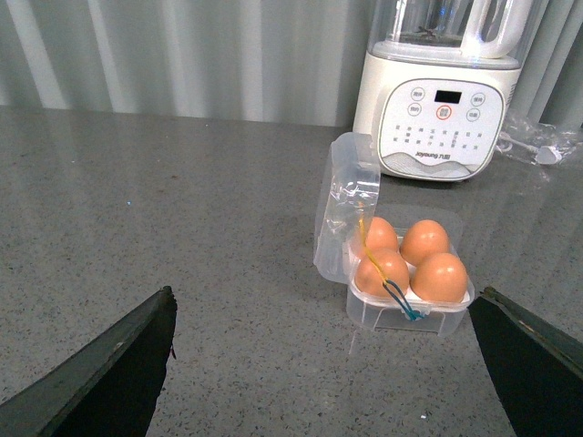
depth from camera for the point at (168,169)
Roughly is fine.
54 cm
depth from camera for the box
Roughly is fine.
29 cm
